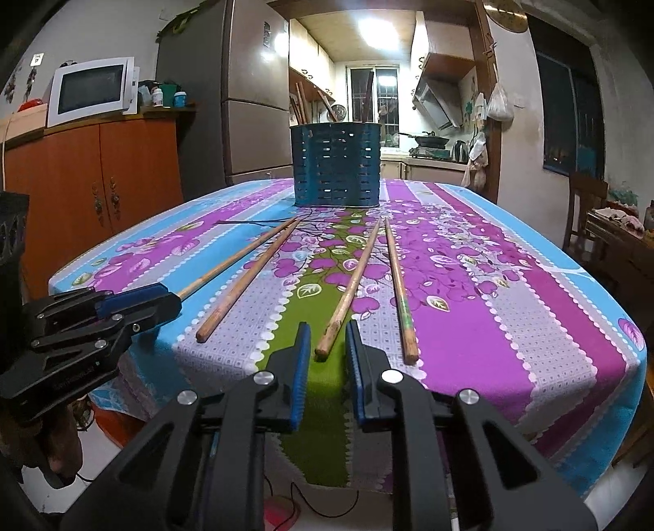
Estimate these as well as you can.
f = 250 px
camera range to the spot at [460, 178] ... 153.5 cm
the spot at [362, 166] camera depth ... 36.4 cm
distance from camera to the spot at [332, 276] ... 19.6 cm
camera proximity the spot at [228, 68] vs the spot at [522, 316] ... the spot at [522, 316]
